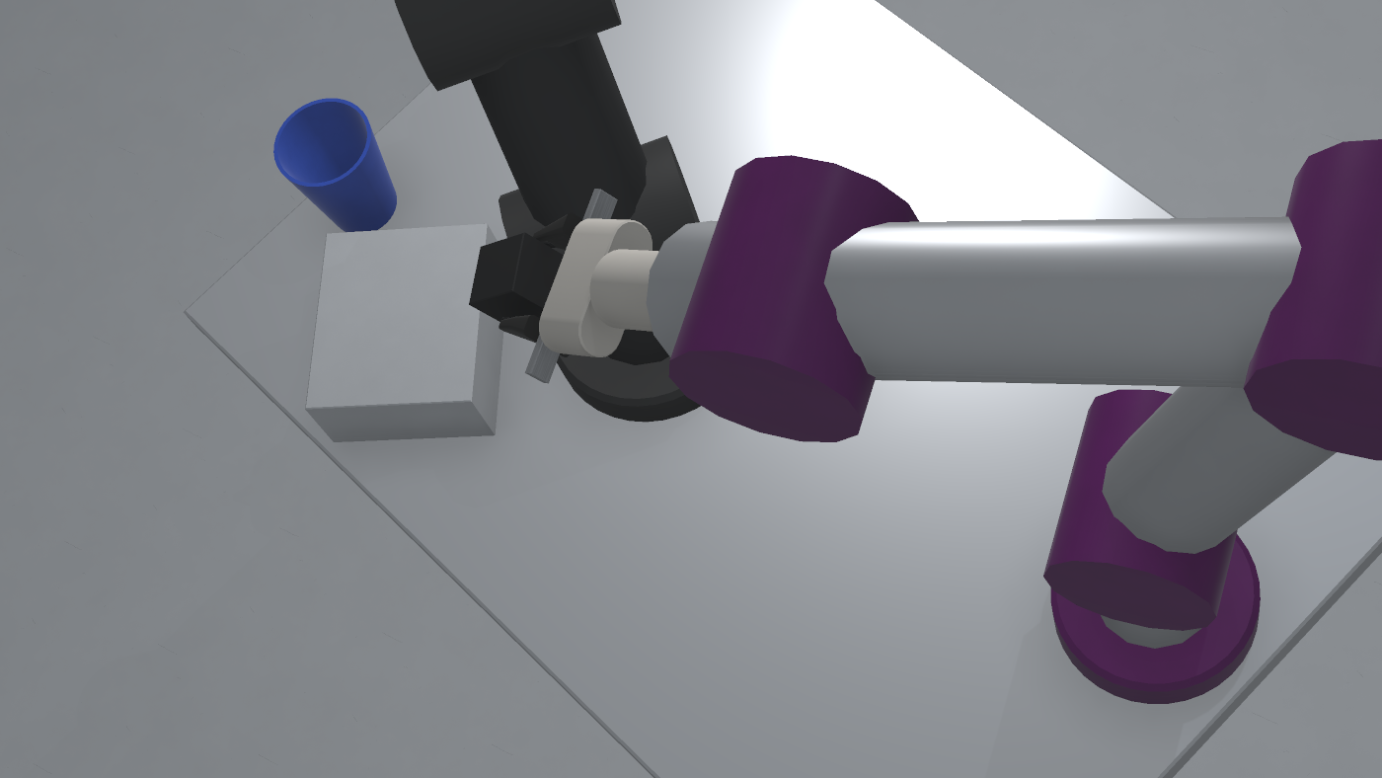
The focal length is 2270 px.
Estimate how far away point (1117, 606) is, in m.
1.323
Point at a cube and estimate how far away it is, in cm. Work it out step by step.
Location: (514, 276)
Opposite edges: (496, 319), (528, 234)
Span in pixels = sqrt((528 - 496)**2 + (319 - 234)**2) = 91 px
Actual span ~ 5.3 cm
Depth = focal length * actual span / span in pixels = 2270 * 5.3 / 91 = 132.2 cm
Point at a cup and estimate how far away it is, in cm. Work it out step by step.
Location: (329, 154)
Opposite edges: (307, 104), (356, 231)
Span in pixels = sqrt((356 - 307)**2 + (231 - 104)**2) = 136 px
Actual span ~ 10.1 cm
Depth = focal length * actual span / span in pixels = 2270 * 10.1 / 136 = 168.6 cm
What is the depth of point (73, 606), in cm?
235.3
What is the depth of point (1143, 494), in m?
1.224
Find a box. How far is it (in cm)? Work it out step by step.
Location: (404, 337)
Opposite edges: (398, 229), (407, 438)
Span in pixels = sqrt((407 - 398)**2 + (438 - 229)**2) = 209 px
Actual span ~ 15.1 cm
Depth = focal length * actual span / span in pixels = 2270 * 15.1 / 209 = 164.0 cm
